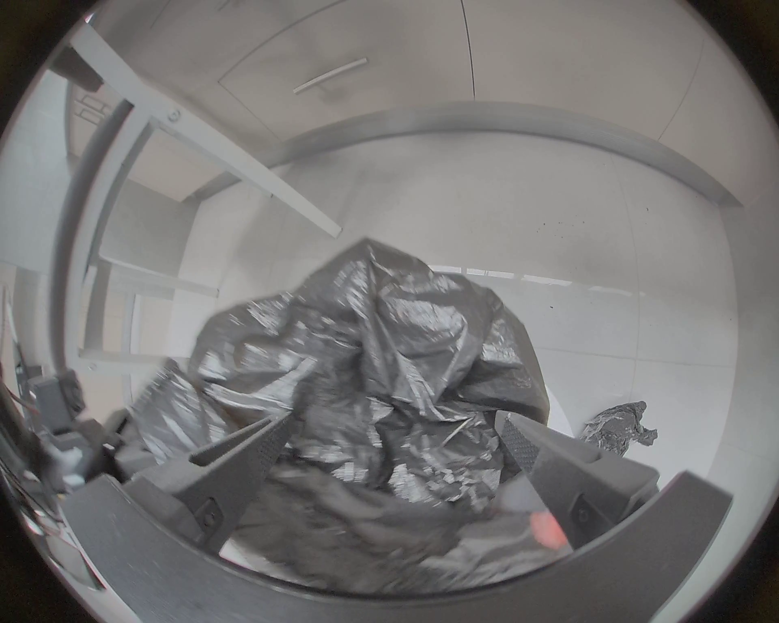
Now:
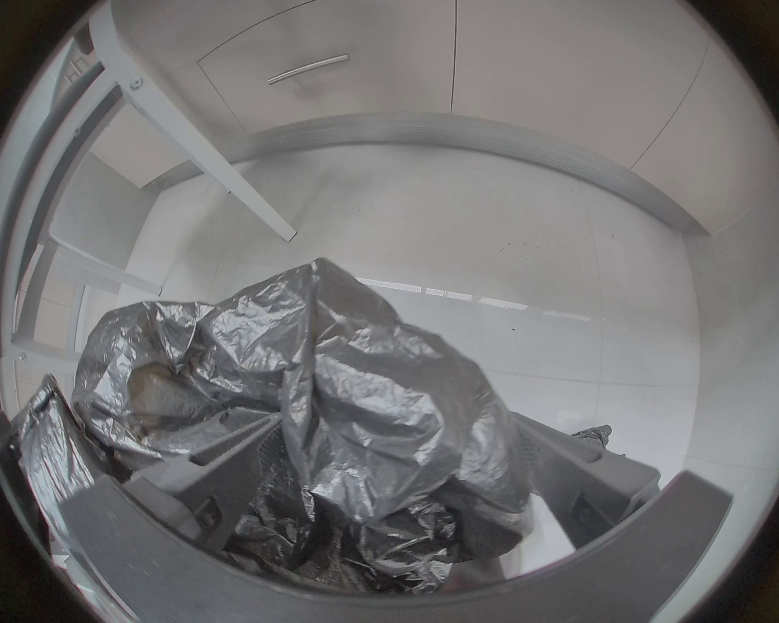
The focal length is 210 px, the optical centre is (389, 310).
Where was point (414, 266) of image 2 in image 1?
[455, 251]
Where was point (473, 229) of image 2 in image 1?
[509, 211]
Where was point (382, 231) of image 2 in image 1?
[422, 220]
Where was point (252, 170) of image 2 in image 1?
[290, 173]
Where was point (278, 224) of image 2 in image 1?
[325, 223]
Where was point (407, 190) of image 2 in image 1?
[441, 177]
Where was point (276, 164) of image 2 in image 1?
[312, 165]
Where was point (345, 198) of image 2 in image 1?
[384, 191]
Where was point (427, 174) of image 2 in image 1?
[459, 160]
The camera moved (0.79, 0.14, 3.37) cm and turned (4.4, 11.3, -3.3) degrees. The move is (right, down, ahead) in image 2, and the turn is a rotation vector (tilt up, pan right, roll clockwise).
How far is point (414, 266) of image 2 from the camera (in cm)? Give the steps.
Match in image 1: (455, 251)
Lens distortion: small
Corrected for the turn = (455, 251) rotated by (-4.4, -11.3, 3.3) degrees = (413, 273)
Disparity in y = 273 − 266 = 7 px, too small to triangulate
Depth by eye ≈ 33.4 cm
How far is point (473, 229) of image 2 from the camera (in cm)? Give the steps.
Match in image 1: (509, 211)
Lens distortion: too large to triangulate
Depth by eye ≈ 33.5 cm
